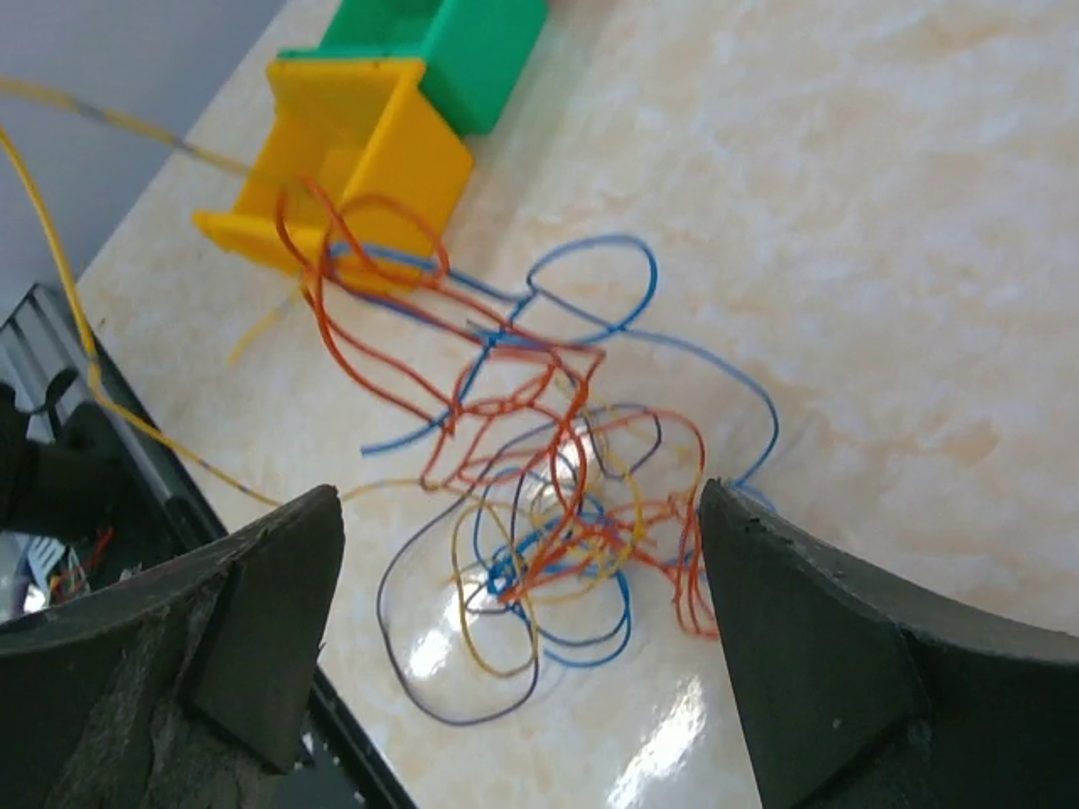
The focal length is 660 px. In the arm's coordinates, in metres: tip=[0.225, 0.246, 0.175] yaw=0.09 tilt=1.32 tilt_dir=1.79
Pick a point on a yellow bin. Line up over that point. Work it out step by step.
Yellow bin: pixel (358, 127)
Spot straight below the gripper: (692, 597)
Gap right in the image: about -0.189 m
Gap up in the image: about 0.317 m
Image right, in the arm's axes = (cos(yaw), sin(yaw)) = (cos(0.09), sin(0.09)) = (0.996, 0.090)
Image up, in the arm's axes = (-sin(yaw), cos(yaw)) = (-0.090, 0.996)
Move = gap right * image right + gap up * image up = -0.189 * (0.996, 0.090) + 0.317 * (-0.090, 0.996) = (-0.217, 0.299) m
New position = tip + move = (0.225, 0.246) + (-0.217, 0.299) = (0.008, 0.545) m
Distance to move = sqrt((-0.217)^2 + 0.299^2) = 0.369 m
Lined up before moving (within 0.02 m)? 0.369 >= 0.02, so no
